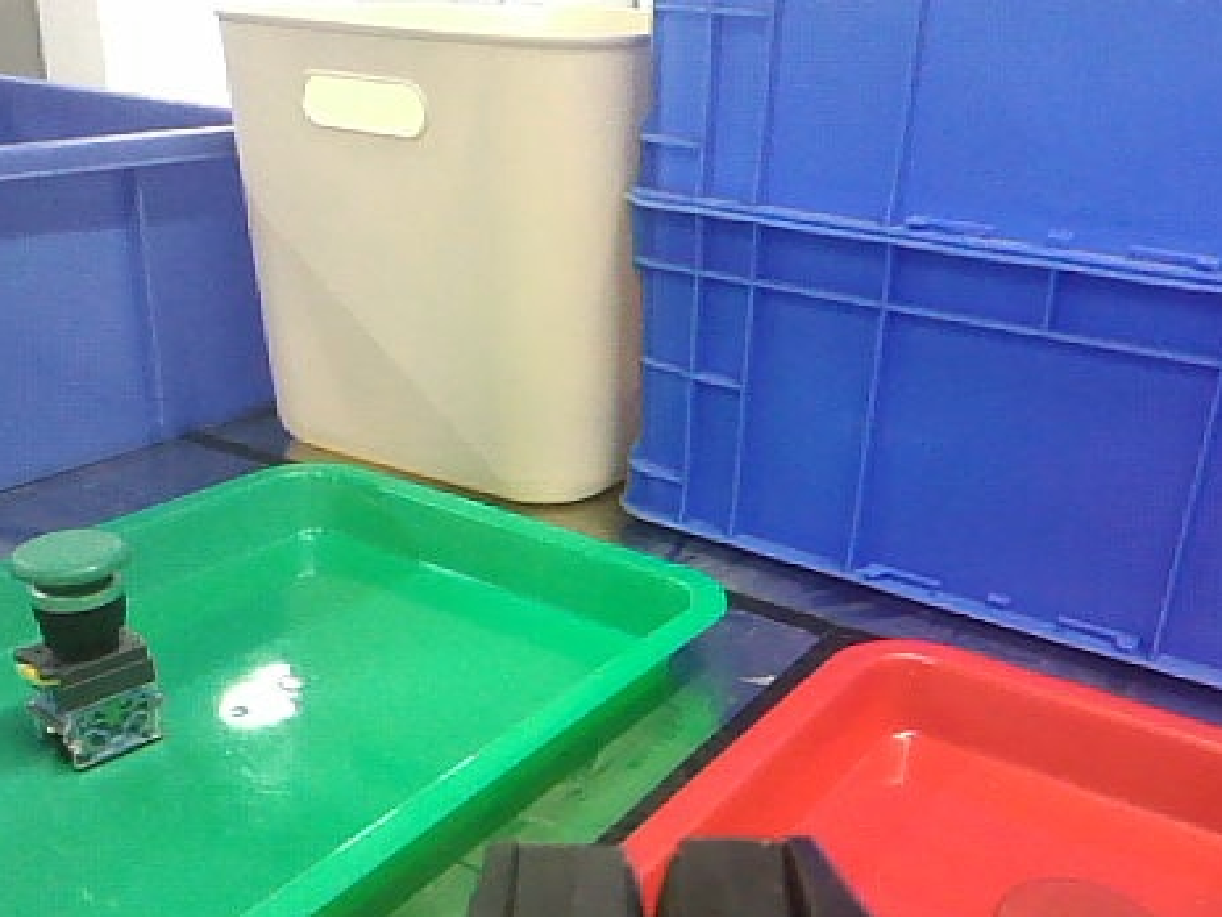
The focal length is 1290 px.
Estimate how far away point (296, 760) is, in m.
0.461
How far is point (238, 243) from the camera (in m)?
0.752
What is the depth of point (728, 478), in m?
0.629
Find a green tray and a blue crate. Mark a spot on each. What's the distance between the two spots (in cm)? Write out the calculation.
Green tray: at (370, 639), depth ≈ 54.7 cm
Blue crate: at (1207, 480), depth ≈ 50.6 cm
Offset across the image ≈ 34.1 cm
Depth offset = 54.7 − 50.6 = 4.1 cm
Straight-line distance = √(offset across the image² + depth offset²) = √(34.1² + 4.1²) = 34.3 cm
